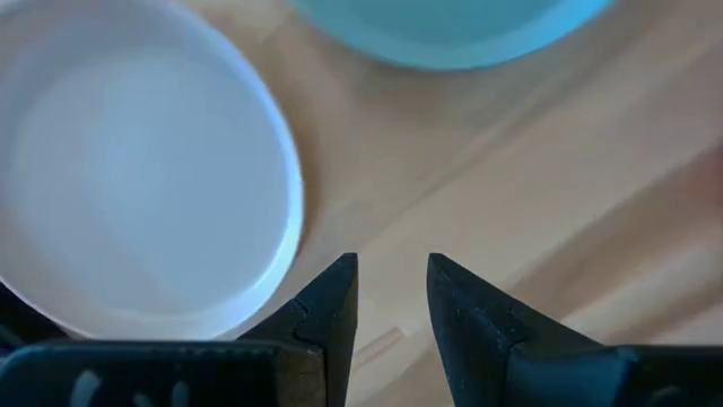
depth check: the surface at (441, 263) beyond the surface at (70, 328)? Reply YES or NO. NO
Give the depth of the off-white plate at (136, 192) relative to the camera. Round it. 20 cm
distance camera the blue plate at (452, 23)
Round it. 17 cm
